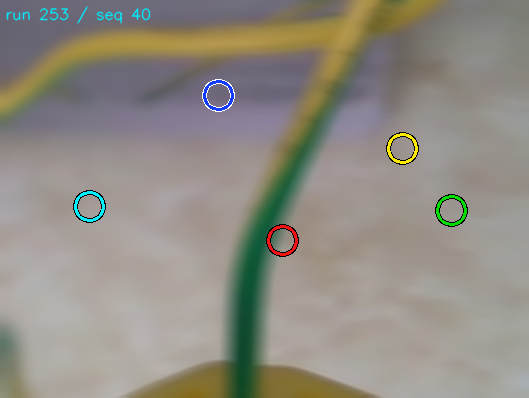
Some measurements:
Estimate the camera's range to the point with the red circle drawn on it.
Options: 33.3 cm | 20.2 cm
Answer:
33.3 cm
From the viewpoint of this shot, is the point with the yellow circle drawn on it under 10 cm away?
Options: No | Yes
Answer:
No
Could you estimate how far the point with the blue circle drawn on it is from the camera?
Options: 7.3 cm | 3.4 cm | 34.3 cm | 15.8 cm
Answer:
34.3 cm
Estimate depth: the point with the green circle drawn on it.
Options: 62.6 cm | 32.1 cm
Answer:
32.1 cm
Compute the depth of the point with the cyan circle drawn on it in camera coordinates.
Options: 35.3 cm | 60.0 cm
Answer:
35.3 cm
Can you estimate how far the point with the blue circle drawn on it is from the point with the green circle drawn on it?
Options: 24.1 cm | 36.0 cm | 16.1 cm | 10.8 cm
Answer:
10.8 cm
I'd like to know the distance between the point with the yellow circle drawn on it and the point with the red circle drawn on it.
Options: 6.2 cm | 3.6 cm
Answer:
6.2 cm
